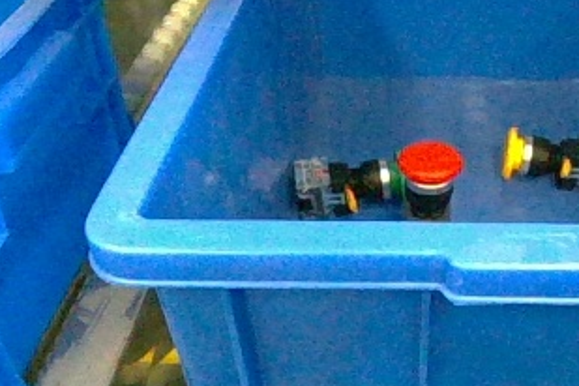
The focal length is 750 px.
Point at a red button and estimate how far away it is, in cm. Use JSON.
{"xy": [431, 163], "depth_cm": 47.4}
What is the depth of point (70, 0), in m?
0.44
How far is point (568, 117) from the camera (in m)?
0.63
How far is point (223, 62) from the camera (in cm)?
33.9
